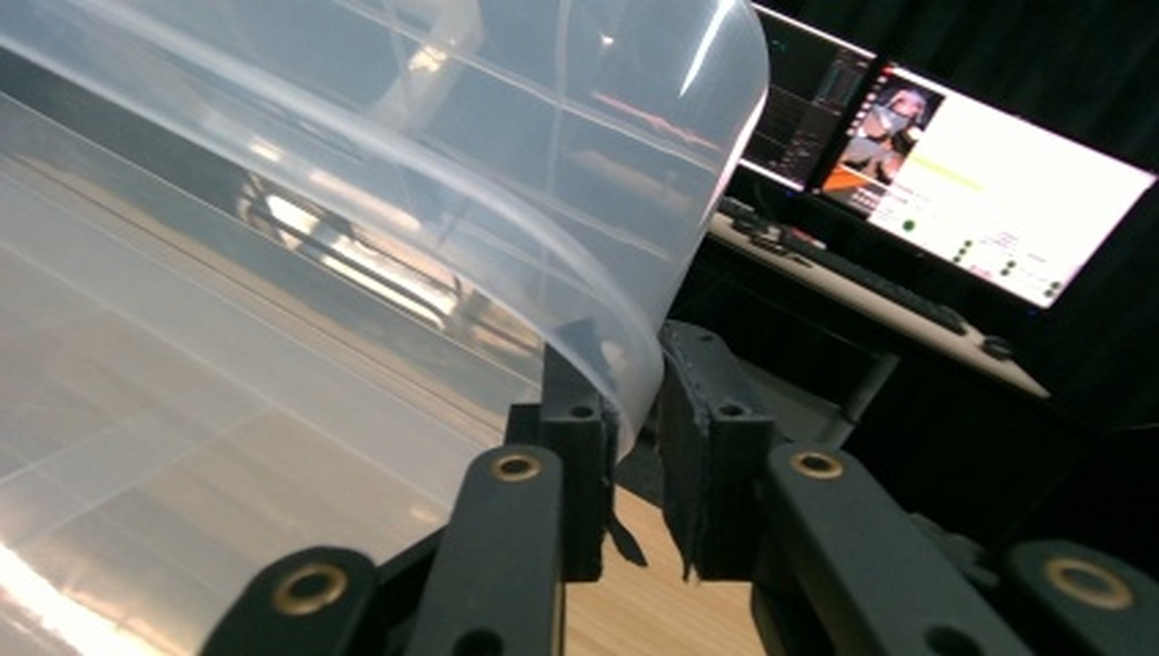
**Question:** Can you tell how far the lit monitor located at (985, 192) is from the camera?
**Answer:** Around 1.391 m

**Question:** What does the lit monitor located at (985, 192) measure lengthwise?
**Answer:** Around 0.622 m

